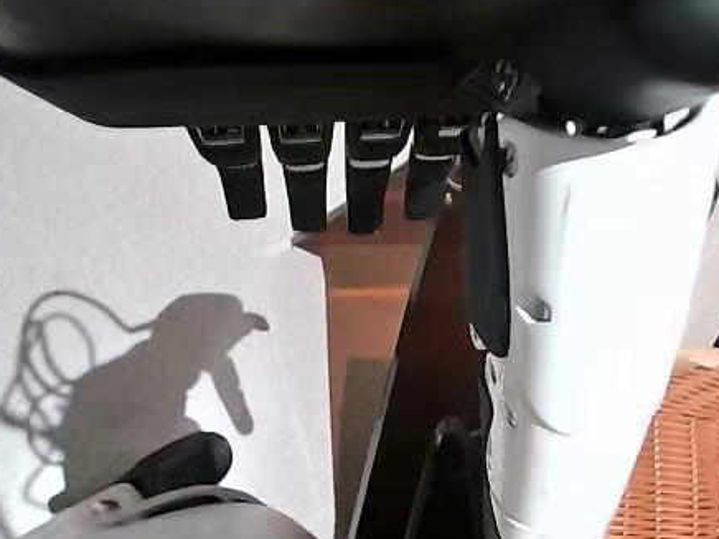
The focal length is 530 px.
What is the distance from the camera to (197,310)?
0.63 metres

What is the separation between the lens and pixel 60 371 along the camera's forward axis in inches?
22.45

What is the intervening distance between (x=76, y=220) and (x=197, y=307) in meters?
0.17

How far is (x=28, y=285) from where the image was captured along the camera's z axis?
0.57 m

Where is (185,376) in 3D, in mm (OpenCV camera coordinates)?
(-206, 126, 614)

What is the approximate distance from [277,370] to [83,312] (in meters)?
0.23

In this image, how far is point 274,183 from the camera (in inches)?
27.31

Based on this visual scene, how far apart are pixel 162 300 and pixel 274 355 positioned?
15.1 cm

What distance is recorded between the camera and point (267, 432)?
2.085ft

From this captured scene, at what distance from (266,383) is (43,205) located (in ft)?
1.10

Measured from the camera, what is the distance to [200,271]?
0.64 metres

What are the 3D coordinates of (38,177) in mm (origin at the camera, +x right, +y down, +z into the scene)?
(-378, -109, 602)

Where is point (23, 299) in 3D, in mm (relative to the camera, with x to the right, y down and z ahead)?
(-374, 33, 570)

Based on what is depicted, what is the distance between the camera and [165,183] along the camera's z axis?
2.135 feet

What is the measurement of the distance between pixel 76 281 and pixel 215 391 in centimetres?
20.5

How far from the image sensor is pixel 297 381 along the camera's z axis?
0.66m

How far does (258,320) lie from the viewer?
2.150ft

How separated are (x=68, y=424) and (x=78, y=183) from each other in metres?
0.28
